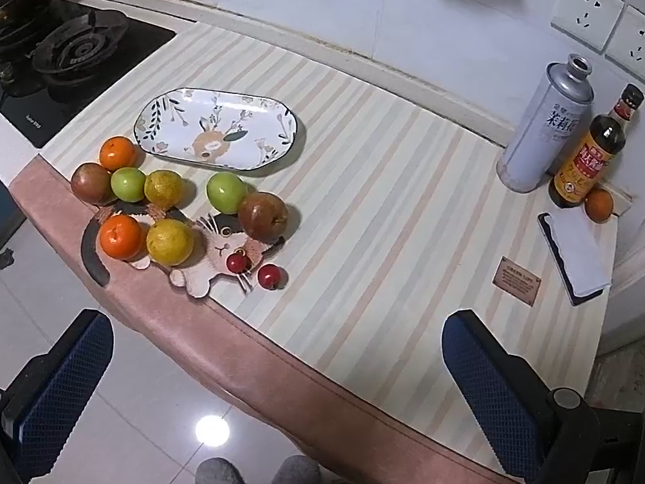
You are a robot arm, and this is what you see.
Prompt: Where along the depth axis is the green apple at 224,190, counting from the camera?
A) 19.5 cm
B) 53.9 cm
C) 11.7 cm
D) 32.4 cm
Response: B

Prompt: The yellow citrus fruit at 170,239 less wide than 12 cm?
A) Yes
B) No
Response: A

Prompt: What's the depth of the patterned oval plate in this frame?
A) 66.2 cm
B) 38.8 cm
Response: A

